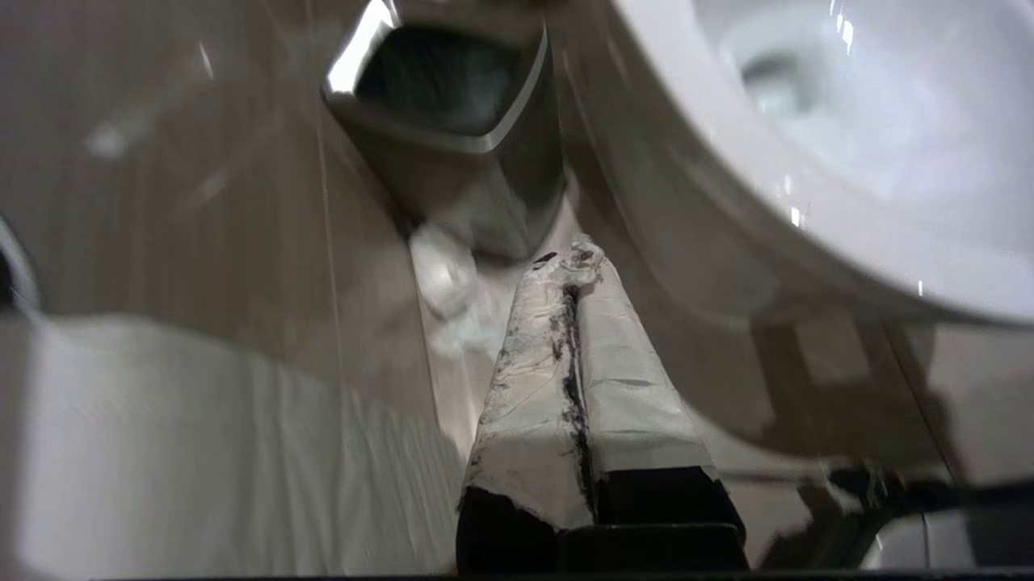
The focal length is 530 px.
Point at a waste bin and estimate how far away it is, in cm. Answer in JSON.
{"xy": [439, 95], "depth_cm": 67.1}
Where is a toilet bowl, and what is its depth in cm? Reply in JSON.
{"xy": [788, 188], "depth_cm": 30.4}
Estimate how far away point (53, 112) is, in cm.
25.6
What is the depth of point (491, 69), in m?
0.615
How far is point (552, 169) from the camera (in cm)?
72.5
